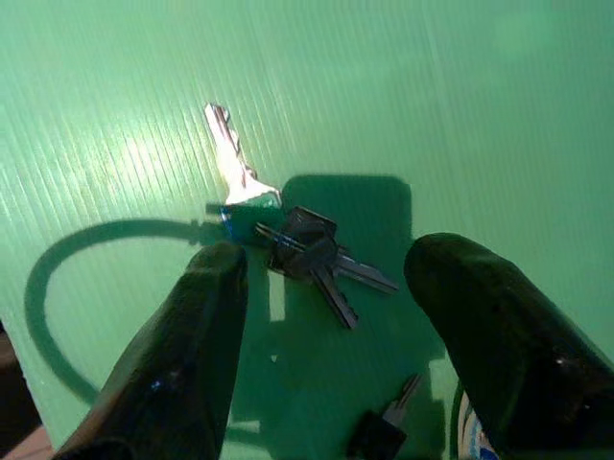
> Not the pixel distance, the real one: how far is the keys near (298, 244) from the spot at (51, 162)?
8.4 centimetres
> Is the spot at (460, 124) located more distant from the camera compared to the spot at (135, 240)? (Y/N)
Y
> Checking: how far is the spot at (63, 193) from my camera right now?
12.3 centimetres
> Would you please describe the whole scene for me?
Several keys lie on a flat green surface, most of them grouped near the middle and another with a dark head near the bottom edge. Two dark gripper fingers reach in from the lower corners, and shadows fall across the surface, including a curved one on the left. Bright light glints off the upper part of the surface.
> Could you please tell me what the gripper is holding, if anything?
It doesn't appear to be holding anything.
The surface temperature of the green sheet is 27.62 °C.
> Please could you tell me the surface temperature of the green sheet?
27.62 °C
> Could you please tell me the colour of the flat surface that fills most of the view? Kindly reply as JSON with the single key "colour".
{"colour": "green"}
